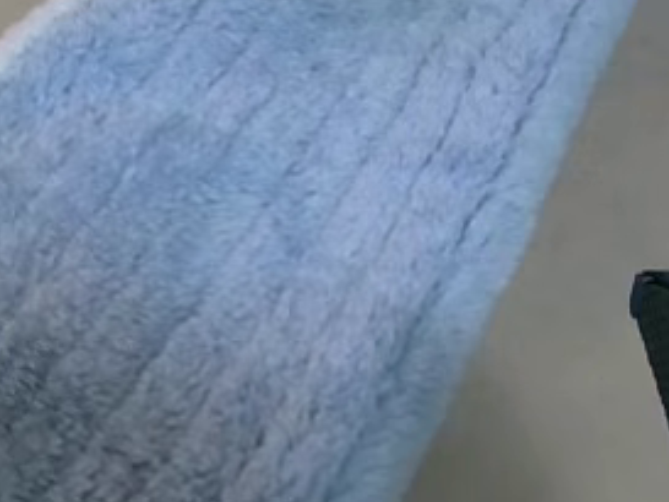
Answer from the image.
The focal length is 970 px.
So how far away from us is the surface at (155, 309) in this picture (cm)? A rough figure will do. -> roughly 15 centimetres
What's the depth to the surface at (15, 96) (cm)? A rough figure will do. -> roughly 17 centimetres
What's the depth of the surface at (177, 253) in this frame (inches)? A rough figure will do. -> roughly 6 inches
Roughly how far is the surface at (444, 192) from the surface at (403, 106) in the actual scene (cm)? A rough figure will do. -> roughly 2 centimetres
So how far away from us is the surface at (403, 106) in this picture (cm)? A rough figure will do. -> roughly 18 centimetres
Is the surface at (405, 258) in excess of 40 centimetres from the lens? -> no
